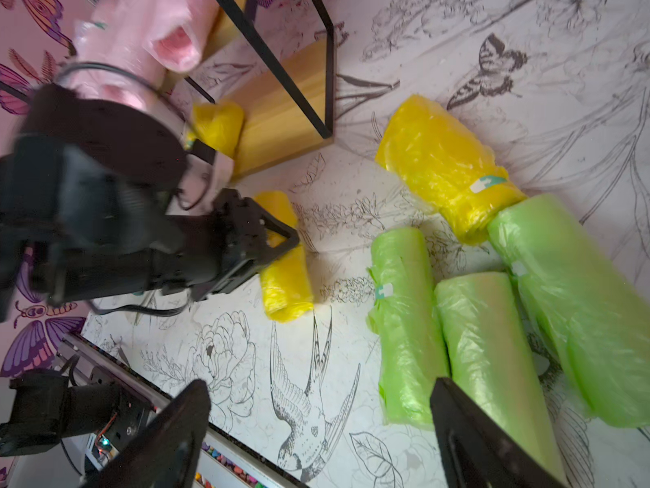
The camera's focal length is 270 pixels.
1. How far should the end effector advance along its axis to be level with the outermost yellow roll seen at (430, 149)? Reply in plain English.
That'd be 18.6cm.
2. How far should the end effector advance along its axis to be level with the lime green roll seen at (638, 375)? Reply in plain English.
That'd be 4.1cm.
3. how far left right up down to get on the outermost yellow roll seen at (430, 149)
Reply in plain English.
Approximately 9.5cm to the right and 4.6cm up.
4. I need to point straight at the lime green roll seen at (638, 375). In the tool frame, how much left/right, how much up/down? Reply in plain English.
The in-plane displacement from the gripper axis to the lime green roll seen at (638, 375) amounts to 17.3cm to the right and 4.0cm down.
